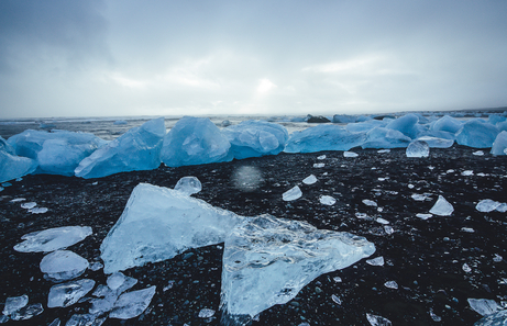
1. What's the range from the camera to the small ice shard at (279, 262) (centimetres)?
~98.4 centimetres.
